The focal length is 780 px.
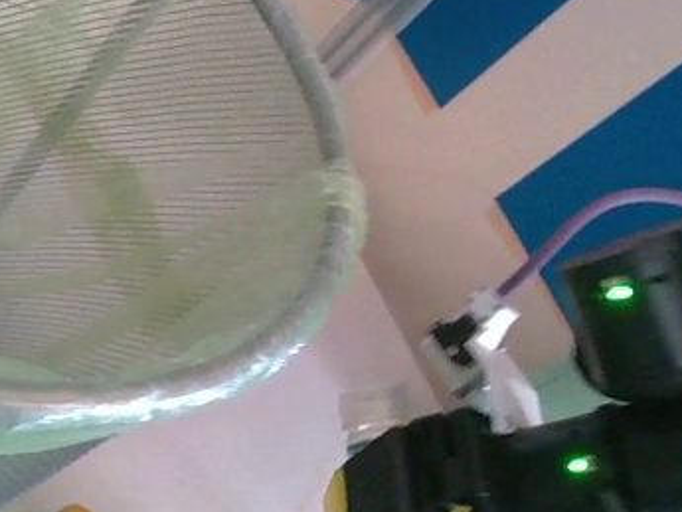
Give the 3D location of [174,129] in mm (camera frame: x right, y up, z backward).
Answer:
(-71, 54, -332)

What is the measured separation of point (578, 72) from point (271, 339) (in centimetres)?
62.7

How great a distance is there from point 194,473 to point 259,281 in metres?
0.30

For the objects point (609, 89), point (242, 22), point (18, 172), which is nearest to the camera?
point (242, 22)

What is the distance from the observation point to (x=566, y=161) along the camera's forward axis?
758mm

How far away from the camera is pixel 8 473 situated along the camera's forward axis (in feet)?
0.64

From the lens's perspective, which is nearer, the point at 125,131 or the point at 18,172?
the point at 125,131

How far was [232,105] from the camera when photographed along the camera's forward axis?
0.32 metres

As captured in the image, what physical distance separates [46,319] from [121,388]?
0.25 metres

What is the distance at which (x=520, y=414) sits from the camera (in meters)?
0.38

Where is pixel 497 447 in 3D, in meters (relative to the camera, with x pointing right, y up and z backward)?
(0.071, -0.087, -0.355)

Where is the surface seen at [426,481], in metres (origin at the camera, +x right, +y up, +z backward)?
(0.040, -0.106, -0.361)

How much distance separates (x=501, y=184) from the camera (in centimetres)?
79.6

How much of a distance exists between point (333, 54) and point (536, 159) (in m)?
0.25

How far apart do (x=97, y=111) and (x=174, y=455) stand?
0.26 m

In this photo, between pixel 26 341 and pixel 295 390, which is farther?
pixel 295 390

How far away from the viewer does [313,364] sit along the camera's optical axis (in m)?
0.66

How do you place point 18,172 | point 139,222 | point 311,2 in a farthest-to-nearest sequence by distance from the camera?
point 311,2 > point 18,172 > point 139,222

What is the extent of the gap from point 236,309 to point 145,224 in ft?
0.36

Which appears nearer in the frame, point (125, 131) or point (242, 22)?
point (242, 22)

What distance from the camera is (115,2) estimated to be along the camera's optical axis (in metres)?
0.33

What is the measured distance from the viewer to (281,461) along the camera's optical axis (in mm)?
575

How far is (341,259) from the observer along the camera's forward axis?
244 millimetres
